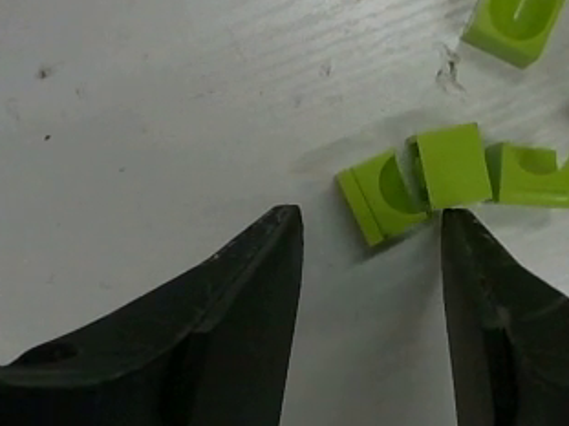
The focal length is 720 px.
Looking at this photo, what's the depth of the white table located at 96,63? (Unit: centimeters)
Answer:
about 15.8 centimeters
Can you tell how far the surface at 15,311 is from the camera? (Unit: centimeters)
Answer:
about 16.1 centimeters
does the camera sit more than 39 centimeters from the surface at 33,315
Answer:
no
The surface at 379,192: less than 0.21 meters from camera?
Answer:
yes
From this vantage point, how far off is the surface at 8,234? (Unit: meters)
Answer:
about 0.161 meters
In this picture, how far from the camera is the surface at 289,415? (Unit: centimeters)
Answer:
about 15.8 centimeters
